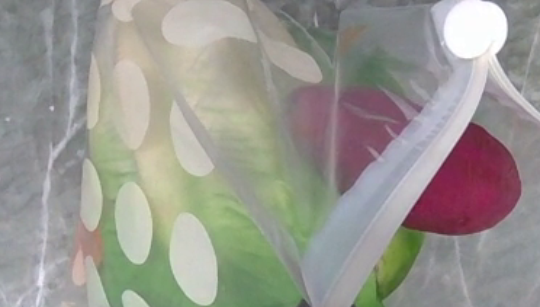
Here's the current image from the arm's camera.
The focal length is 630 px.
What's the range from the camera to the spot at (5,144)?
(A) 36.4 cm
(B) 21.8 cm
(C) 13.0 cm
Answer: (A)
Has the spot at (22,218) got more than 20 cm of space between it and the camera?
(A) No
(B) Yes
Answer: (B)
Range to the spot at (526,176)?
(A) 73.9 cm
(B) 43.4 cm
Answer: (B)
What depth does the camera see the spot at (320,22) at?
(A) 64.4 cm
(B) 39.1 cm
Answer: (B)
